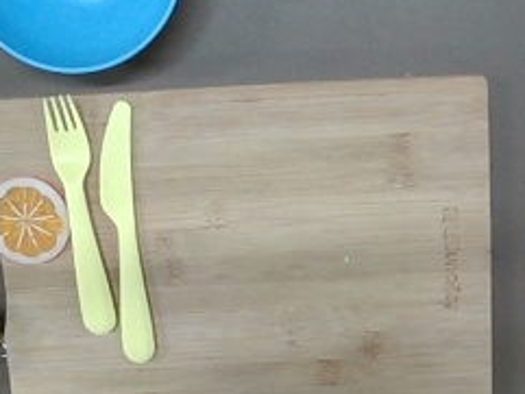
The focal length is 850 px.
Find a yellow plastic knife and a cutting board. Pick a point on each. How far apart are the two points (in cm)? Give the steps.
Yellow plastic knife: pixel (118, 177), depth ≈ 54.6 cm
Cutting board: pixel (316, 214), depth ≈ 55.3 cm
Gap across the image ≈ 13.0 cm
Depth gap = 55.3 − 54.6 = 0.7 cm
Total distance = √(gap across the image² + depth gap²) = √(13.0² + 0.7²) = 13.0 cm
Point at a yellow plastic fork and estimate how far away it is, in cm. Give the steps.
Pixel: (70, 149)
Edges: (60, 97), (105, 332)
Size in the image = √((105 − 60)² + (332 − 97)²) = 239 px
Physical size ≈ 15.7 cm
Depth = focal length × physical size / size in the image = 850 × 15.7 / 239 = 55.8 cm
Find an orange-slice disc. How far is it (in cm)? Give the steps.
Pixel: (27, 214)
Edges: (26, 177), (26, 262)
Size in the image = 262 − 177 = 85 px
Physical size ≈ 5.6 cm
Depth = focal length × physical size / size in the image = 850 × 5.6 / 85 = 56.0 cm
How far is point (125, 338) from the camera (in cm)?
56.7
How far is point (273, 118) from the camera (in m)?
0.543
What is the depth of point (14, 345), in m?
0.573
